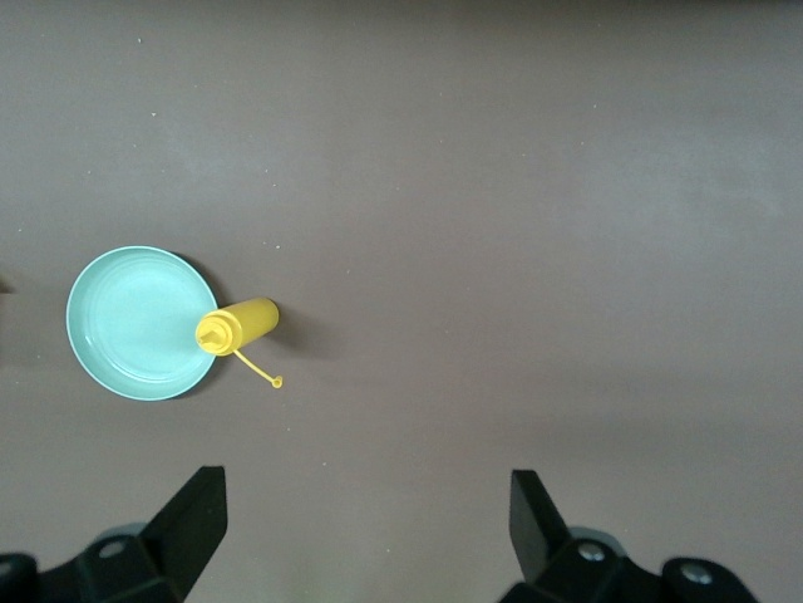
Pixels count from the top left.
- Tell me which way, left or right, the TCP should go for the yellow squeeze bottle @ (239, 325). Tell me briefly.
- The yellow squeeze bottle @ (239, 325) is positioned to the gripper's left.
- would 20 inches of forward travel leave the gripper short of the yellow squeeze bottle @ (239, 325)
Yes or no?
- No
